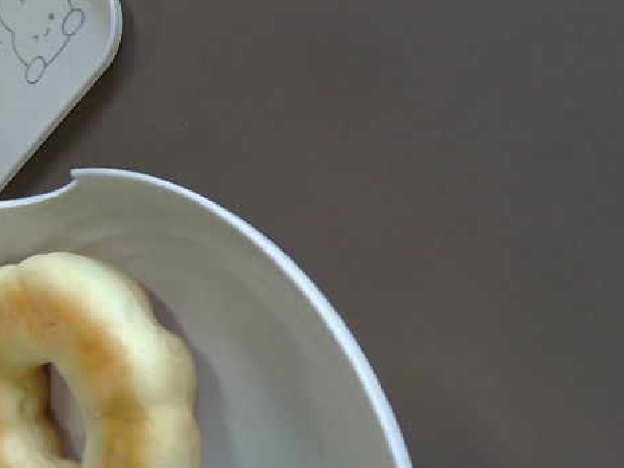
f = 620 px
- i need the depth for point (537, 153)
Answer in millimetres.
- 273mm.
- Camera-to-point (55, 260) range? Answer in millimetres.
- 186mm.
- Distance, point (537, 153) to point (232, 382)? Answer in millimetres.
- 173mm.
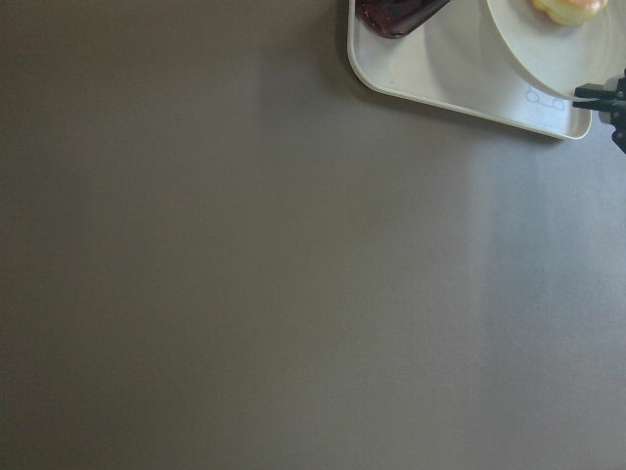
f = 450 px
- i need the depth for point (375, 409)
Answer in millimetres.
- 372mm.
- Camera-to-point (325, 293) range? Answer in millimetres.
- 361mm.
- Distance, point (360, 177) to point (306, 42)? Answer in millimetres.
- 118mm.
